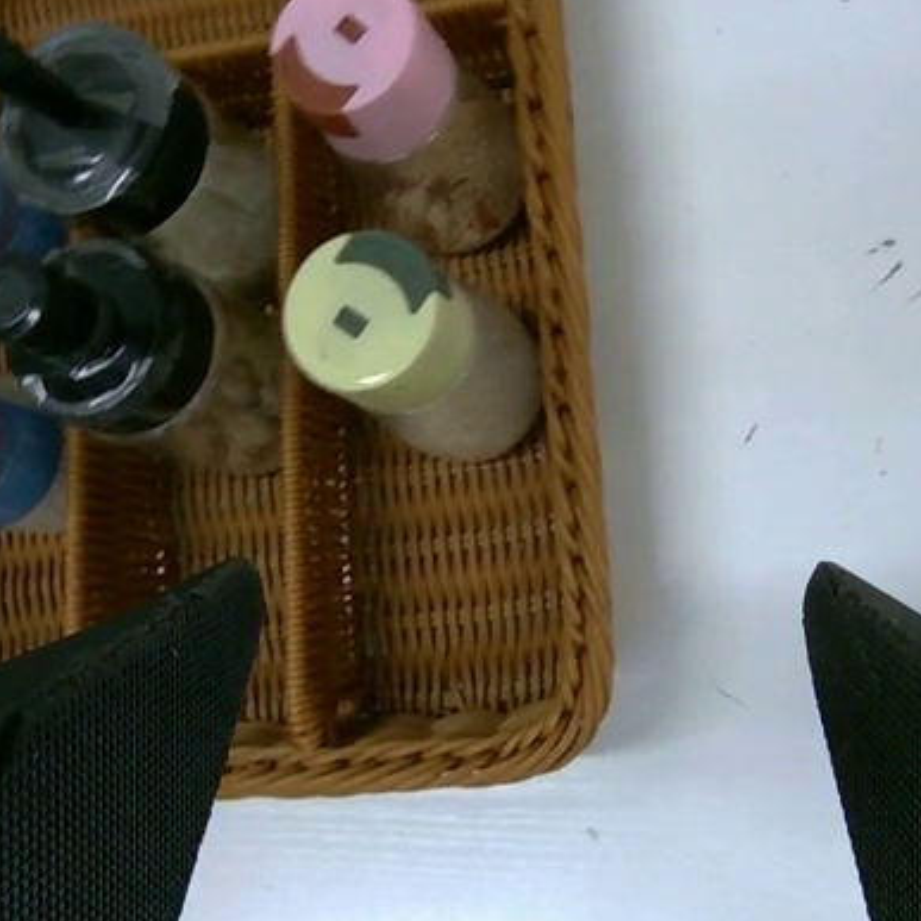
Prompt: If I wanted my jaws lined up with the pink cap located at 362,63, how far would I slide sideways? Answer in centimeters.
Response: left by 5.5 cm

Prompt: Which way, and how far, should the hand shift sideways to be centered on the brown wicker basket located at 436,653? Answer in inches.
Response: left by 1.7 in

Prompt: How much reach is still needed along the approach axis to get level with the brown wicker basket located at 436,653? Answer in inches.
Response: 3.6 in

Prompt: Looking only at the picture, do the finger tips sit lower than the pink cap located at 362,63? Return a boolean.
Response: true

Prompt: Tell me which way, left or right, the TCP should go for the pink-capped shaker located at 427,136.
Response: left

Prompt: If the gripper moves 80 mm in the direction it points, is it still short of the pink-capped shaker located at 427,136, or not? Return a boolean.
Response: true

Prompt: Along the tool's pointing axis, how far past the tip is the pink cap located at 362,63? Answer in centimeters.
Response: 18.4 cm

